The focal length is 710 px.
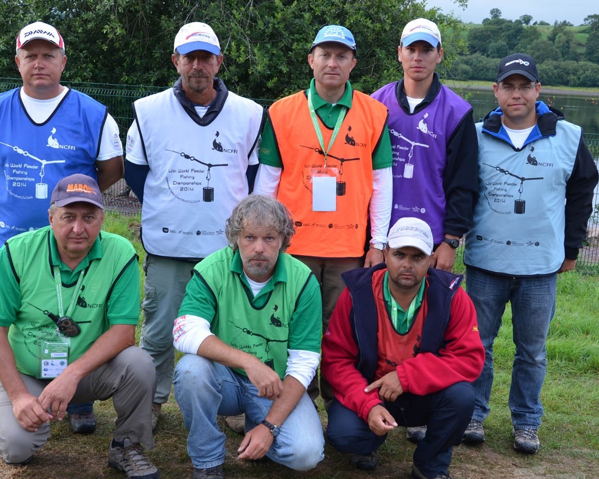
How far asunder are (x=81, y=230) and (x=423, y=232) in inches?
67.7

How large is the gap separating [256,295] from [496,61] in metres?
33.4

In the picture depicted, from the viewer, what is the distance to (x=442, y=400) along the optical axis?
11.9ft

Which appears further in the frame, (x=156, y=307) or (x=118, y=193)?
(x=118, y=193)

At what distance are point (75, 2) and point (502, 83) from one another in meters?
7.58

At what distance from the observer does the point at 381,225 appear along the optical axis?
13.7ft

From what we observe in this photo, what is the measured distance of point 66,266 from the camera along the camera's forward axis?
3582mm

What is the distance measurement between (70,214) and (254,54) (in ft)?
20.8

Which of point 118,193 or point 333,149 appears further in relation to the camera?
point 118,193

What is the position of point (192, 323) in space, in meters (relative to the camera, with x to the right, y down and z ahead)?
(-0.54, 0.42, 3.57)

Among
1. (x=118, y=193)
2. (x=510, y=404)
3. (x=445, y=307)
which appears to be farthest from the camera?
(x=118, y=193)

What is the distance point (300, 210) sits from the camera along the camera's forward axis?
4107 millimetres

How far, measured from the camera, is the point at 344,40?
4075 mm

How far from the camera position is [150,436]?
3.67 metres

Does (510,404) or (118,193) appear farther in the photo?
(118,193)

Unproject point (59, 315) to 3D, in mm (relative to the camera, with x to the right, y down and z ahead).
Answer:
(-1201, 381, 3541)

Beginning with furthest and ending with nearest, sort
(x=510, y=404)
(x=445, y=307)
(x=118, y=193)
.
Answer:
1. (x=118, y=193)
2. (x=510, y=404)
3. (x=445, y=307)

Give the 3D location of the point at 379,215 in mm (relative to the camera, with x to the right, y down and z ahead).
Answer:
(466, -140, 4170)

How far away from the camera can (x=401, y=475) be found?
12.9 ft

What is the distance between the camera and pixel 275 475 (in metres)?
3.80

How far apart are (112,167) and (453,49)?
7.25 metres

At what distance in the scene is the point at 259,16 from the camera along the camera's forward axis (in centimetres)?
942

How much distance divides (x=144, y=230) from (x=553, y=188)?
2.38 m
